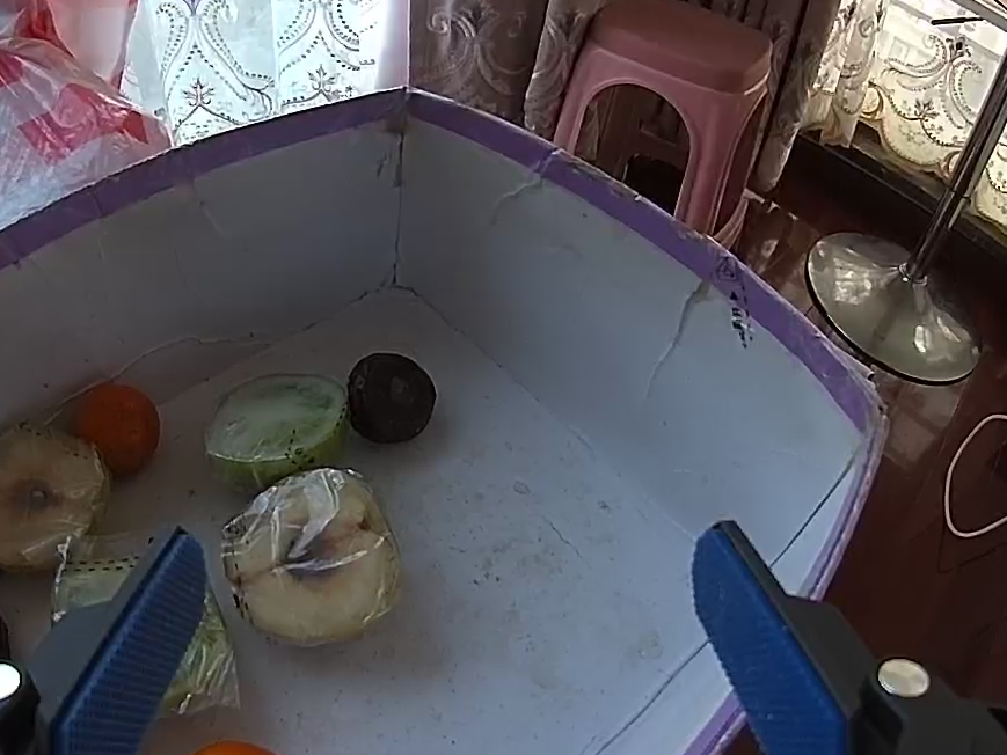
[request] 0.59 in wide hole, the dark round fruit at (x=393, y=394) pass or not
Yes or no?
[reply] no
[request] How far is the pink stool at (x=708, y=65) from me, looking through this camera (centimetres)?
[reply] 92.7
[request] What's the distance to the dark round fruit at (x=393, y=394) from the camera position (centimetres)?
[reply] 29.8
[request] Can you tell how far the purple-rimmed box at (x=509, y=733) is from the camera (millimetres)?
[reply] 225
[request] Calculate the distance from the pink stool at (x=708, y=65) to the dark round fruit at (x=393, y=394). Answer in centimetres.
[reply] 85.7
